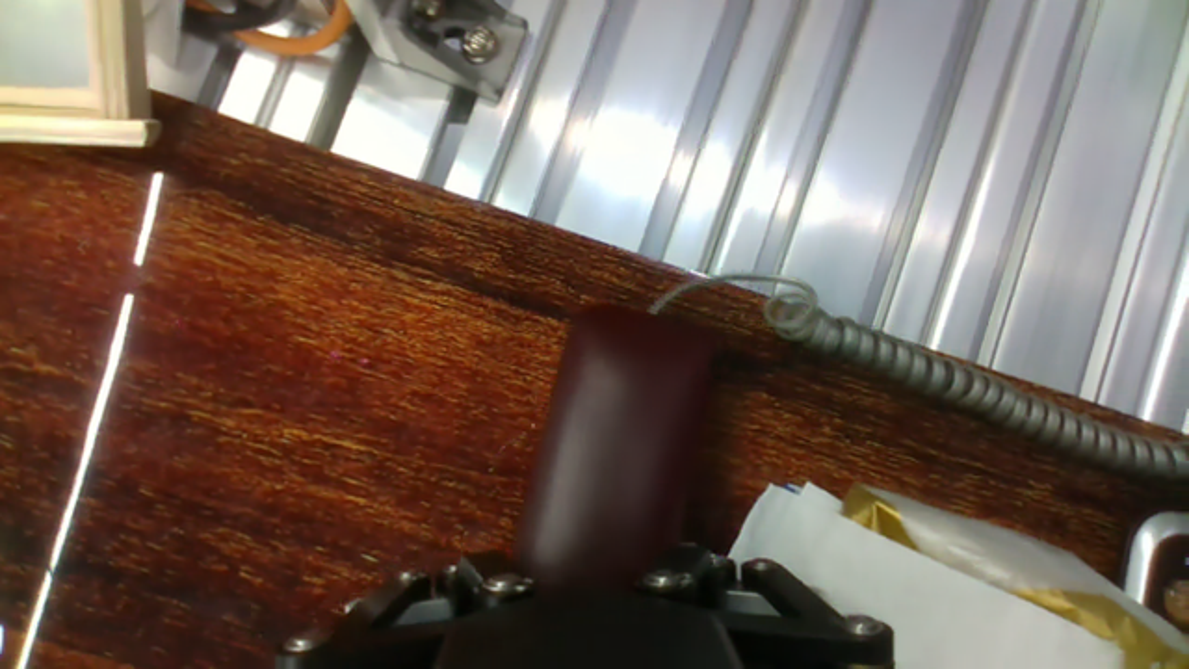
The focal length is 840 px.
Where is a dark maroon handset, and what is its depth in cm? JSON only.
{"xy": [601, 523], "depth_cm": 24.9}
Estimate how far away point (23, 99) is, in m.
0.257
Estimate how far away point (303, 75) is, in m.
0.285
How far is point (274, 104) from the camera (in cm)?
28.4
